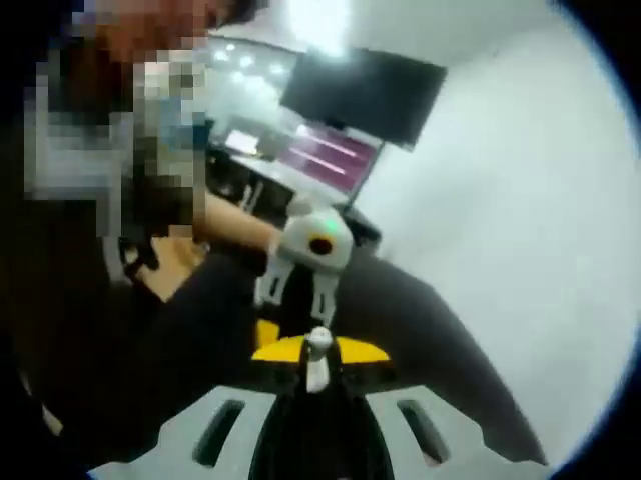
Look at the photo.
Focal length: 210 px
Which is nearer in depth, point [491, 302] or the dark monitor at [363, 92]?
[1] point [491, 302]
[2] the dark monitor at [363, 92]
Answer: 1
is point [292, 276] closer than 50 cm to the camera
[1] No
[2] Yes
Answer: 2
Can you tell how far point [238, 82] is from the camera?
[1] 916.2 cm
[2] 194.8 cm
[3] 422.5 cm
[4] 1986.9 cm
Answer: 2
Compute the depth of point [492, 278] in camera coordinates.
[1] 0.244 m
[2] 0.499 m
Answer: 2
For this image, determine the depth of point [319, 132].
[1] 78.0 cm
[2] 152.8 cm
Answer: 1
